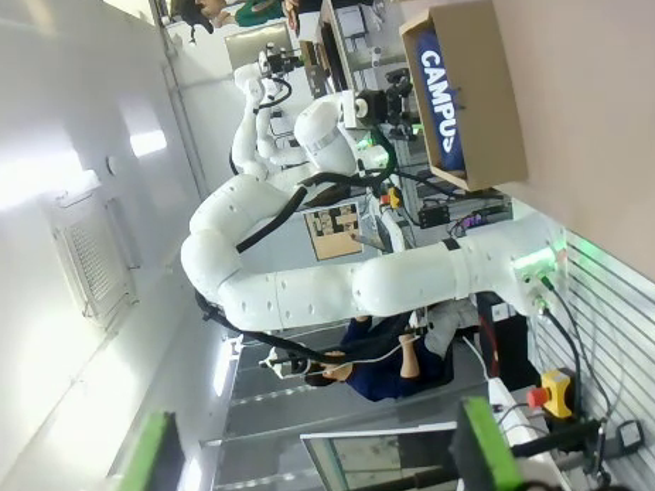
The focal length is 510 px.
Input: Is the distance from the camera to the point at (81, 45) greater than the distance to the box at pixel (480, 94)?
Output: Yes
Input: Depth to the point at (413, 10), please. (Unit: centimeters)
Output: 92.1 centimeters
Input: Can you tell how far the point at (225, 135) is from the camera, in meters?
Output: 6.013 meters
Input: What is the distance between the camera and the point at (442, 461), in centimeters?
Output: 100.0 centimeters
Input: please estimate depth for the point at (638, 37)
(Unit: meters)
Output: 0.326 meters
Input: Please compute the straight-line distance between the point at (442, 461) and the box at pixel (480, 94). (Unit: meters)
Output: 0.763 meters
